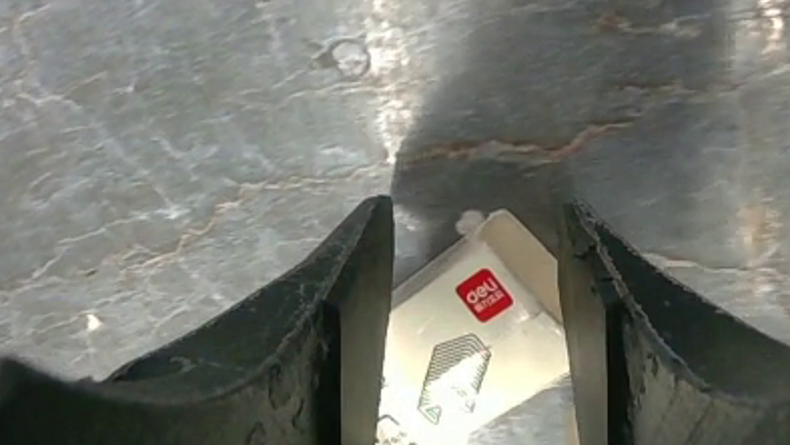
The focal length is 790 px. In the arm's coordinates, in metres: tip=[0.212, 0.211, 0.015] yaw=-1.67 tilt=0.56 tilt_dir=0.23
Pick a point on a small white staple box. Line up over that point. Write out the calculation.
Small white staple box: pixel (476, 343)
Spot straight below the gripper: (479, 204)
Error right in the image ≈ 0.001 m
Error up in the image ≈ -0.027 m
Image right, in the arm's axes = (cos(yaw), sin(yaw)) = (cos(-1.67), sin(-1.67)) = (-0.099, -0.995)
Image up, in the arm's axes = (-sin(yaw), cos(yaw)) = (0.995, -0.099)
Move = error right × image right + error up × image up = 0.001 × (-0.099, -0.995) + (-0.027) × (0.995, -0.099) = (-0.027, 0.002) m
New position = tip + move = (0.212, 0.211) + (-0.027, 0.002) = (0.185, 0.213) m
Length of the move = √((-0.027)² + 0.002²) = 0.027 m
Lined up to begin with (within 0.02 m)? 0.027 ≥ 0.02, so no
